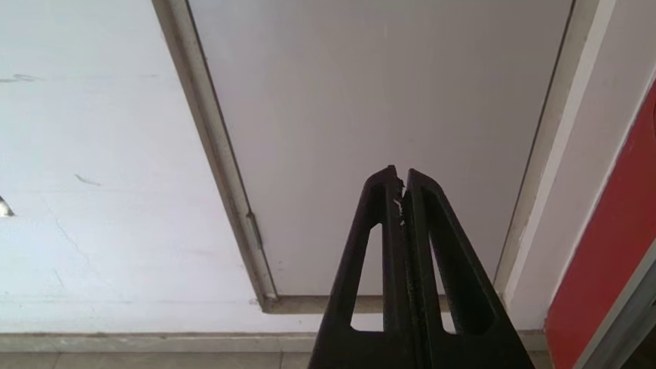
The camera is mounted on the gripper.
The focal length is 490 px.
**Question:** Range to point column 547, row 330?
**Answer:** 42.0 in

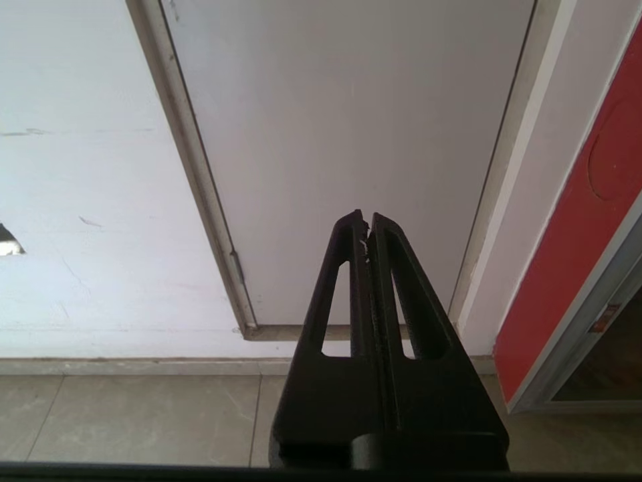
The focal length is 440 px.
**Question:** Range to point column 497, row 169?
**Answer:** 30.5 in

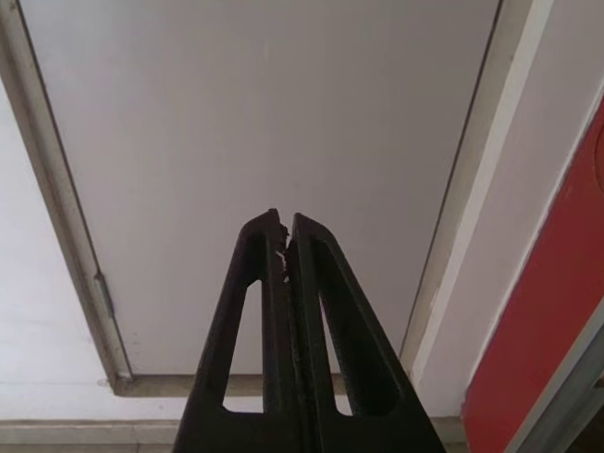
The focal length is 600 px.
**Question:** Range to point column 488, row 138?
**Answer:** 30.7 in

